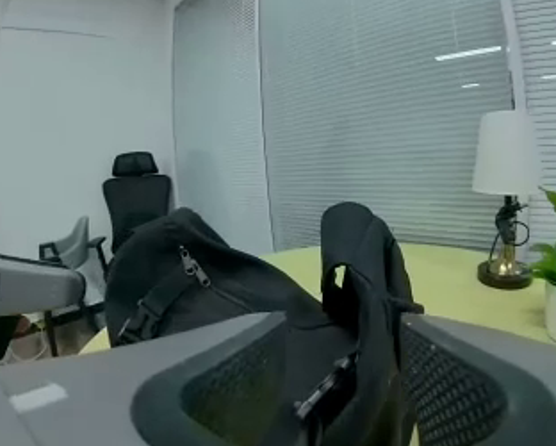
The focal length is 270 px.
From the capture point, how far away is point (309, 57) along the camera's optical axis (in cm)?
100.7

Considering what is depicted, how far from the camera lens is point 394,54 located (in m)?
0.748

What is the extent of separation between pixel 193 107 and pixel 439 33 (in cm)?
159.7

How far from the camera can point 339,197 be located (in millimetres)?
1051

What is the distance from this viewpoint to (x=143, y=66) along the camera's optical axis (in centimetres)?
195.2

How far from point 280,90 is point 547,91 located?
3.476 ft

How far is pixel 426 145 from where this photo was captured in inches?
29.72

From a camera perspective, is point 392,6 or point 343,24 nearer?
point 392,6

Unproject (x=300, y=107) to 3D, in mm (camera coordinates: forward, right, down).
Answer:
(1097, 83, -494)

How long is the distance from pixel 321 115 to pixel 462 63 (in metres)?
0.575

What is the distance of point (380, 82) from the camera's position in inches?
32.05

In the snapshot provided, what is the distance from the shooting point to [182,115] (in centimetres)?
188.8

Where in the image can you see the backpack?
[355,305]

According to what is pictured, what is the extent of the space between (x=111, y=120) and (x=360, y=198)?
1.978 meters

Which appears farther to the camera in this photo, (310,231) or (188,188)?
(188,188)

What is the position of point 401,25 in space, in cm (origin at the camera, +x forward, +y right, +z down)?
(69.9, 39.9, -67.3)

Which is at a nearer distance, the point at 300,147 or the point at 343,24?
the point at 343,24

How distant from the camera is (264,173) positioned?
1.334m
